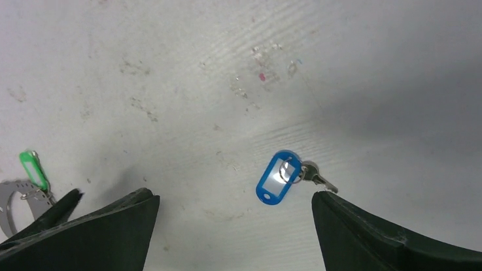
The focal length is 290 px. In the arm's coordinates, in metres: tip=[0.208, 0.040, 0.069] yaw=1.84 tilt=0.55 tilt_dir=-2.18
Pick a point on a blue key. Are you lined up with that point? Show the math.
Blue key: at (280, 178)
Spot straight below the gripper: (269, 142)
Error right in the image ≈ 0.010 m
Error up in the image ≈ -0.028 m
Image right, in the arm's axes = (cos(yaw), sin(yaw)) = (cos(1.84), sin(1.84)) = (-0.266, 0.964)
Image up, in the arm's axes = (-sin(yaw), cos(yaw)) = (-0.964, -0.266)
Move = error right · image right + error up · image up = 0.010 · (-0.266, 0.964) + (-0.028) · (-0.964, -0.266) = (0.024, 0.017) m
Goal = tip + move = (0.208, 0.040) + (0.024, 0.017) = (0.232, 0.057) m
Distance to move = √(0.024² + 0.017²) = 0.029 m
Lined up (within 0.02 m)? 0.029 ≥ 0.02, so no
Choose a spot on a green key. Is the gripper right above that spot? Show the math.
Green key: at (31, 168)
Spot straight below the gripper: (269, 142)
Error right in the image ≈ -0.275 m
Error up in the image ≈ -0.072 m
Image right, in the arm's axes = (cos(yaw), sin(yaw)) = (cos(1.84), sin(1.84)) = (-0.266, 0.964)
Image up, in the arm's axes = (-sin(yaw), cos(yaw)) = (-0.964, -0.266)
Move = error right · image right + error up · image up = -0.275 · (-0.266, 0.964) + (-0.072) · (-0.964, -0.266) = (0.143, -0.246) m
Goal = tip + move = (0.208, 0.040) + (0.143, -0.246) = (0.351, -0.206) m
Distance to move = √(0.143² + (-0.246)²) = 0.285 m
Lined up (within 0.02 m)? 0.285 ≥ 0.02, so no
